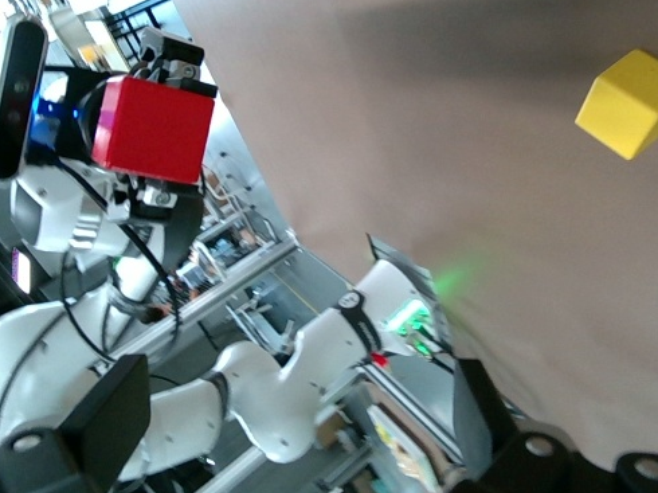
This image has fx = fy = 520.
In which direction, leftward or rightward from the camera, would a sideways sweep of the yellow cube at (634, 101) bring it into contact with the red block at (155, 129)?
Leftward

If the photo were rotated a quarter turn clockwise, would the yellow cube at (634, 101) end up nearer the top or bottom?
Bottom

